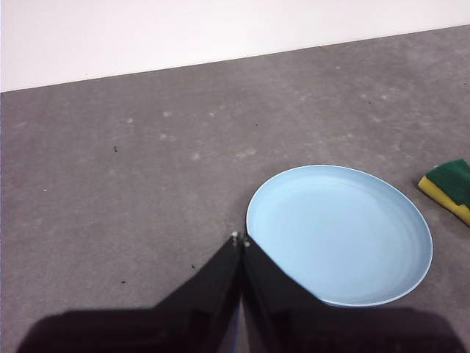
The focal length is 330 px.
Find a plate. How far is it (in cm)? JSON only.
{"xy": [348, 237], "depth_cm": 39.1}
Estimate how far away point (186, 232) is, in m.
0.40
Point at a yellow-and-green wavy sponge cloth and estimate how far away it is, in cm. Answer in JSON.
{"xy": [446, 183], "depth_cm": 41.9}
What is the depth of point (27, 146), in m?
0.54
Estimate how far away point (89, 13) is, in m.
0.64
